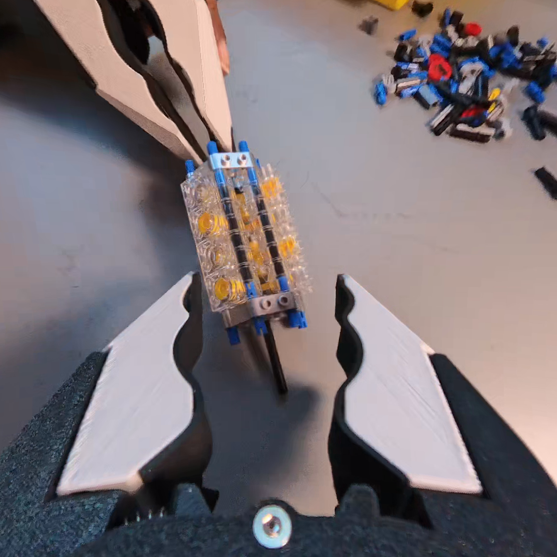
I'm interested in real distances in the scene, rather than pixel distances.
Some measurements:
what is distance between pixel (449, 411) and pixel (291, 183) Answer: ~16.8 centimeters
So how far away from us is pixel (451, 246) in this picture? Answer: ~19.5 centimeters
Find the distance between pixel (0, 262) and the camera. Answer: ~18.5 centimeters
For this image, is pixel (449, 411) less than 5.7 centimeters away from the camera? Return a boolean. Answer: False
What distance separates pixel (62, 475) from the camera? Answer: ~5.8 centimeters
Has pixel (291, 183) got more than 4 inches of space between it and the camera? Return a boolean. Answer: True
